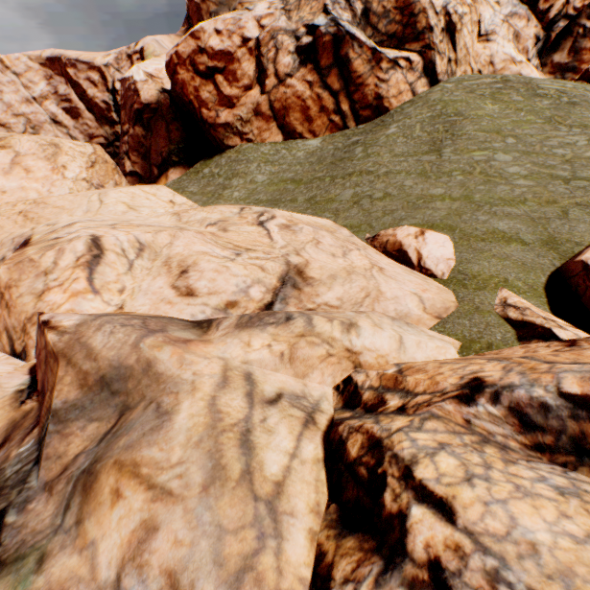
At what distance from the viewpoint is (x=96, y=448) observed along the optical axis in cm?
455

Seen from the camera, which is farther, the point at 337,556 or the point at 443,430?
the point at 443,430

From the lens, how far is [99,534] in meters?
3.56

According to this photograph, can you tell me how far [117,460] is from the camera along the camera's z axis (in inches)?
156

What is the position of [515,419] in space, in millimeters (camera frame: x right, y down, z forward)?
(2767, 1560, 3904)

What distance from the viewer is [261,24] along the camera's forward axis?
28.8 m

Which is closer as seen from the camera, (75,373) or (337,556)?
(337,556)

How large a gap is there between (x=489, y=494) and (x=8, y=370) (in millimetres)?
9965

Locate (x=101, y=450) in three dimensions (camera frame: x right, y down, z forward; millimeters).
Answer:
(-2786, 2231, 4418)

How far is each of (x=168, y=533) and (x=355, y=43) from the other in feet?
114

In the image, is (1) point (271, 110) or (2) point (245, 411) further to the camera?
(1) point (271, 110)

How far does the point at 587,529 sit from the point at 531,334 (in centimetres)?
619

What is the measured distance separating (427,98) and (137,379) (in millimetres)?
31856

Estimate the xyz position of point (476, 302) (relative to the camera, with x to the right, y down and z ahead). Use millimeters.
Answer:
(5390, 220, 9188)

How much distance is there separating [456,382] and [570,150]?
2005 centimetres

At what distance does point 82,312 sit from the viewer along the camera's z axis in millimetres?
8181

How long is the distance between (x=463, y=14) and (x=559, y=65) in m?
22.7

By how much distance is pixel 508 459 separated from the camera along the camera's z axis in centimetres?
355

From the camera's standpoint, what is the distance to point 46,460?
4.65m

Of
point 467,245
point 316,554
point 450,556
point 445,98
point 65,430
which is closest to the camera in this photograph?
point 450,556

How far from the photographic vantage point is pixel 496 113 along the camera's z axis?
22.5 m

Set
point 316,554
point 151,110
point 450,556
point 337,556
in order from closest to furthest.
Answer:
point 450,556 < point 337,556 < point 316,554 < point 151,110

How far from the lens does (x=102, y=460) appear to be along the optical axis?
416cm
